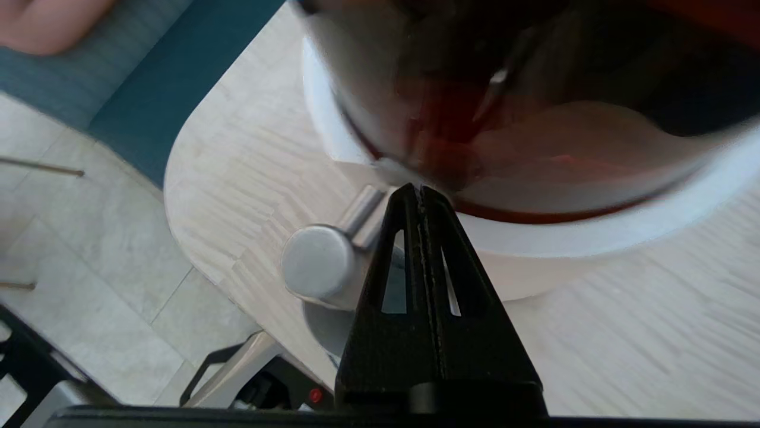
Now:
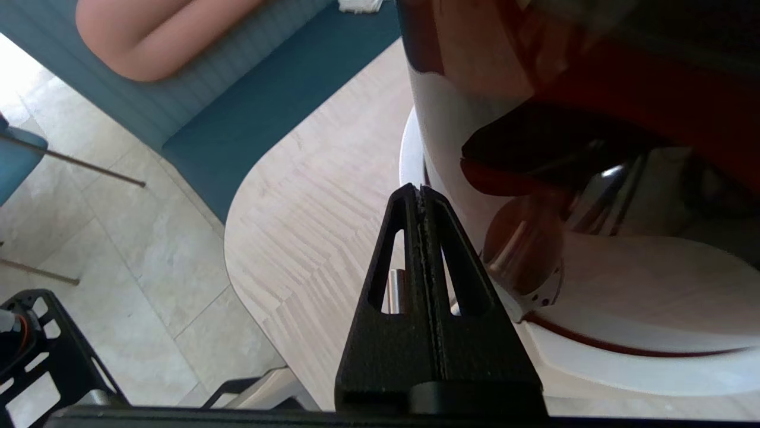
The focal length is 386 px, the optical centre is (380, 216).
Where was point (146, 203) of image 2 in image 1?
[89, 193]
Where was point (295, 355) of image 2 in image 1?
[260, 308]
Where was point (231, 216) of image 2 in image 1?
[168, 182]
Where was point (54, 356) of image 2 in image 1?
[11, 357]
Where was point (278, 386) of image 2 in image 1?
[262, 348]
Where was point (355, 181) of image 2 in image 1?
[292, 125]
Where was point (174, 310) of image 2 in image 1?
[144, 296]
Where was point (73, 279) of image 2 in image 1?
[27, 284]
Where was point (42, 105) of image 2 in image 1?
out of view
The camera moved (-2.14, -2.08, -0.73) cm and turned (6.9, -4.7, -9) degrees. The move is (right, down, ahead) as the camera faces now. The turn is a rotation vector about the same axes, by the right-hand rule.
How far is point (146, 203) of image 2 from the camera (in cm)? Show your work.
Same point in image 1: (89, 193)
Lens distortion: small
Without the rotation = (89, 193) rotated by (-6.9, 4.7, 9) degrees = (141, 199)
Disparity in x = 141 - 146 = -5 px, too small to triangulate
Estimated depth ≈ 166.5 cm
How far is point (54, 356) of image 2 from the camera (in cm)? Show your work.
Same point in image 1: (11, 357)
Lens distortion: small
Without the rotation = (11, 357) rotated by (-6.9, 4.7, 9) degrees = (34, 343)
Disparity in x = 34 - 54 = -20 px
Pixels from centre = 34 - 380 = -346 px
Depth = (focal length * move right - pixels from centre * move ahead) / disparity = (386 * (-2.14) - (-346) * (-0.73)) / (-20) = (-826.04 - 252.58) / (-20) = -1078.62 / (-20) = 53.9 cm
